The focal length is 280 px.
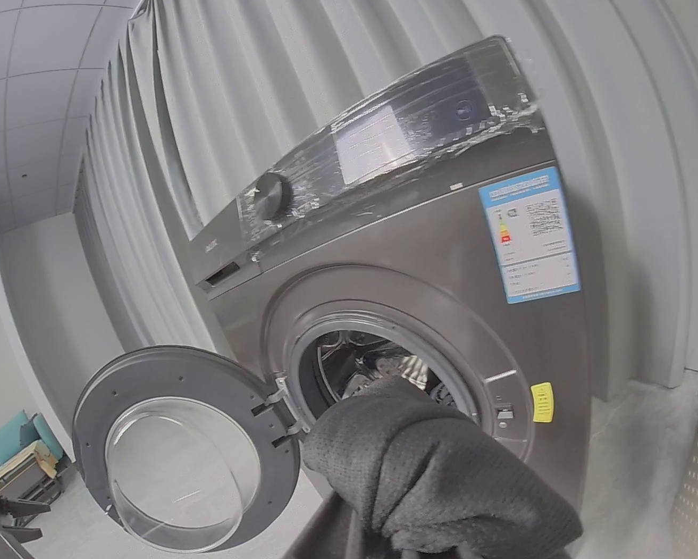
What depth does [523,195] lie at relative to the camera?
208 millimetres

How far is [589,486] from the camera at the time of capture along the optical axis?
40.7 cm

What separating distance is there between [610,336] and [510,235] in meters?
0.728

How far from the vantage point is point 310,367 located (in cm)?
49.0

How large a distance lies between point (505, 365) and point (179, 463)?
0.556 metres

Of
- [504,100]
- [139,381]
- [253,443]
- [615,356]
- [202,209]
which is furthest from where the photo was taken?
[202,209]

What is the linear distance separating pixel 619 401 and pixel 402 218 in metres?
0.982

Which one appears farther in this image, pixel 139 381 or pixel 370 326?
pixel 139 381

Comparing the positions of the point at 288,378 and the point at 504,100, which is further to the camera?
the point at 288,378

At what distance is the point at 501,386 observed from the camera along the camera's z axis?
0.268 metres

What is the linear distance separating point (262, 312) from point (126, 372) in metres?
0.269

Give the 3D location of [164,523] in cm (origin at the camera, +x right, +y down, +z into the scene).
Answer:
(-40.3, 48.1, 37.5)

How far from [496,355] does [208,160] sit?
141.0cm

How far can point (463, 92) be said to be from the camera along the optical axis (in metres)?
0.208

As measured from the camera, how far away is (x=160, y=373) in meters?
0.411

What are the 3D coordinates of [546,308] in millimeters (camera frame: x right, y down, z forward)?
(184, 23, 220)

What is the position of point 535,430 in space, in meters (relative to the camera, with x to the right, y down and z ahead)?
(0.220, 0.173, 0.250)

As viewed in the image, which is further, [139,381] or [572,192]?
[572,192]

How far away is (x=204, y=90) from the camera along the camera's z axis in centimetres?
112.3

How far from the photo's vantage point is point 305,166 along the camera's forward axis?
0.319 m

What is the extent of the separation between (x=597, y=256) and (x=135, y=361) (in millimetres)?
1066

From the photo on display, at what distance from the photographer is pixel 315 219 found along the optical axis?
32.8 cm

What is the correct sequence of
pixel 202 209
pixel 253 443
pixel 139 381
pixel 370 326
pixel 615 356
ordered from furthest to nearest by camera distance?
pixel 202 209 > pixel 615 356 > pixel 253 443 > pixel 139 381 > pixel 370 326
